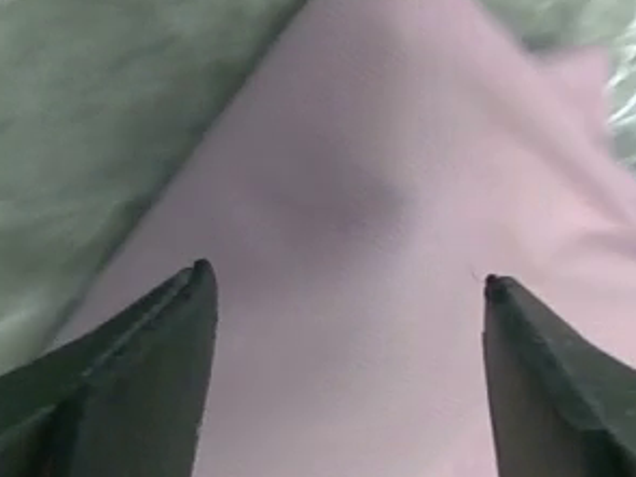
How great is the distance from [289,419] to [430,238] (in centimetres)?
6.3

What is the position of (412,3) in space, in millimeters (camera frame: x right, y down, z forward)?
(23, -56, 196)

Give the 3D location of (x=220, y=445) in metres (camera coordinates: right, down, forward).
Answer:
(-0.026, 0.056, 0.234)

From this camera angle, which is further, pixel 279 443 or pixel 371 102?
pixel 279 443

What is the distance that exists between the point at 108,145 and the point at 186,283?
56 mm

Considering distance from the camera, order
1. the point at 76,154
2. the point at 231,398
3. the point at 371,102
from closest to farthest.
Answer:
the point at 76,154
the point at 371,102
the point at 231,398

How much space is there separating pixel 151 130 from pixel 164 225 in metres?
0.024

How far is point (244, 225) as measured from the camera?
20.4 cm

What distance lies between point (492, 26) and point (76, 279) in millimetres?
116

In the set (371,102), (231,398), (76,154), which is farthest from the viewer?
(231,398)

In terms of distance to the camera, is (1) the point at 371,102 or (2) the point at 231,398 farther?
(2) the point at 231,398

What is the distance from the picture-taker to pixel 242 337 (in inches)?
8.49

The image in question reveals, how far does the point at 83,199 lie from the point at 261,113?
4.4cm

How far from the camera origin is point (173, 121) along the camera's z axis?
0.184 metres

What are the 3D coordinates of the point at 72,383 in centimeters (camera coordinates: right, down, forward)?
(-2.6, 1.6, 9.5)

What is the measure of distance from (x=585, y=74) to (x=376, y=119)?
78 mm

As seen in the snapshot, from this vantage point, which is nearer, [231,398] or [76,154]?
[76,154]

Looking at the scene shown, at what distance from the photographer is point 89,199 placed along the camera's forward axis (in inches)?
7.22

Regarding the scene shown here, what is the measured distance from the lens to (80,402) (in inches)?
3.53

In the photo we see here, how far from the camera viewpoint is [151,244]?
196 mm

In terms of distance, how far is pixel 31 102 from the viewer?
0.547 ft

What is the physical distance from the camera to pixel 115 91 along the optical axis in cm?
17.4

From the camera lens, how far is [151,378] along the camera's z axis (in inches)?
4.47
